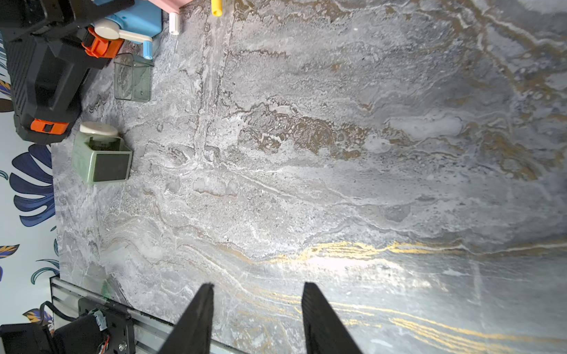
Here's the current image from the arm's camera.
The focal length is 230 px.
Input: is the tray near (133,77) more distant from the lens than the point at (0,186)
True or false?
Output: False
Input: Report the depth value at the green sharpener near (101,156). In centimetres, please. A rough figure will do. Reply in plain English.
Output: Somewhere near 29 centimeters.
Input: Work out how far the point at (337,303) is from the camera's viewpoint. In centimetres, please. A rough figure will do. Reply in plain English.
Output: Its depth is about 20 centimeters.
Input: Could you check which is nearer to the camera, the point at (352,63) or the point at (490,180)? Reply in plain English.
Output: The point at (490,180).
Input: The point at (491,47) — depth (centimetres)? A rough figure will do. Reply in plain English.
Output: I'd say 15 centimeters.
